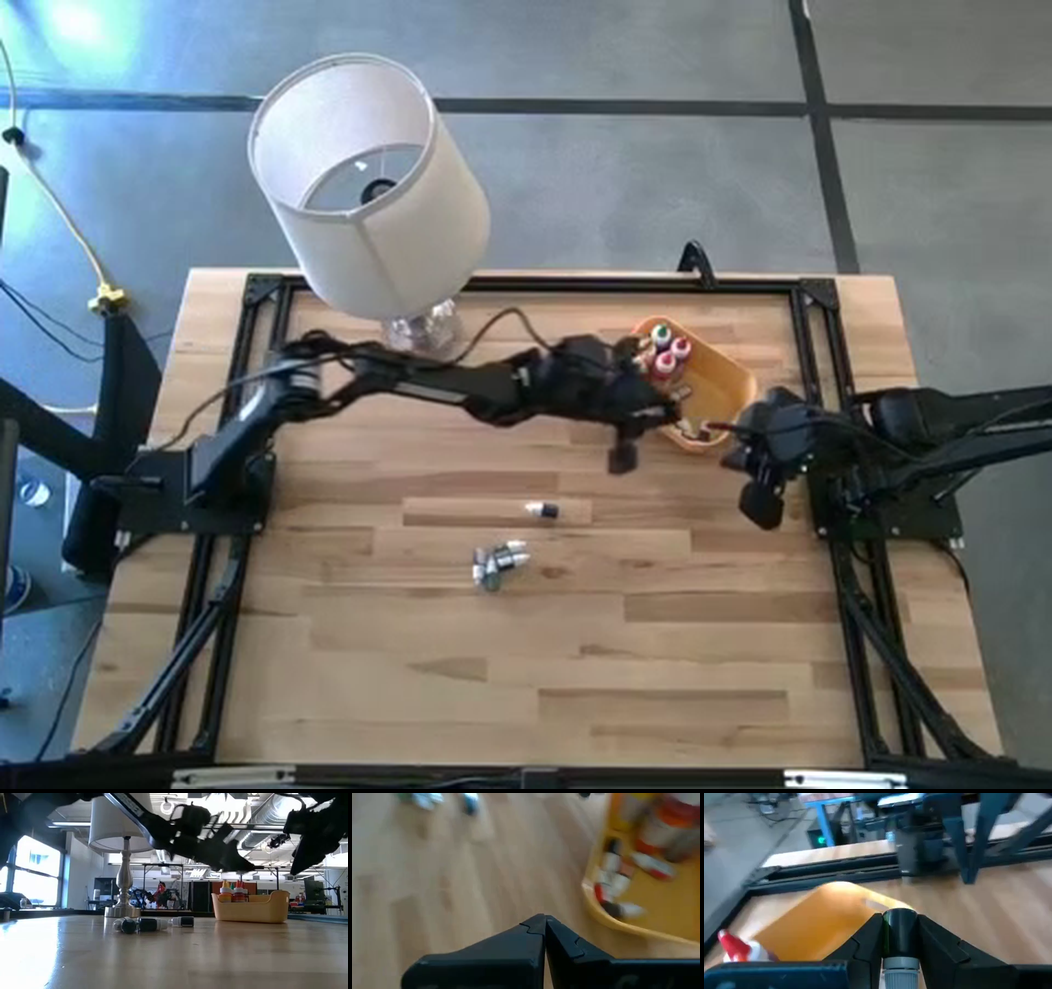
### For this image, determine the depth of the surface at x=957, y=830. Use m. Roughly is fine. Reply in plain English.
The surface at x=957, y=830 sits about 0.16 meters away.

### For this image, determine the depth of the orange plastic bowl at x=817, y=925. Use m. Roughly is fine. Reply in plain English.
The orange plastic bowl at x=817, y=925 sits about 0.25 meters away.

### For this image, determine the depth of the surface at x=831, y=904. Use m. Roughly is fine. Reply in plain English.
The surface at x=831, y=904 sits about 0.25 meters away.

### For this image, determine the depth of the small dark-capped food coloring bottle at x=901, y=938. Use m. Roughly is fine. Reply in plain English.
The small dark-capped food coloring bottle at x=901, y=938 sits about 0.09 meters away.

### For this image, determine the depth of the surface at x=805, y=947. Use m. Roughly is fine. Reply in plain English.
The surface at x=805, y=947 sits about 0.24 meters away.

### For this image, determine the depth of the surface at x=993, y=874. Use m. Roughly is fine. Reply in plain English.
The surface at x=993, y=874 sits about 0.33 meters away.

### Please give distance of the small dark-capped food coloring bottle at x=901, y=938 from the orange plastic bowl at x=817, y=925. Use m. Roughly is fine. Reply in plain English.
About 0.18 meters apart.

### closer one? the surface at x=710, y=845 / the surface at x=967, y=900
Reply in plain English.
That would be the surface at x=967, y=900.

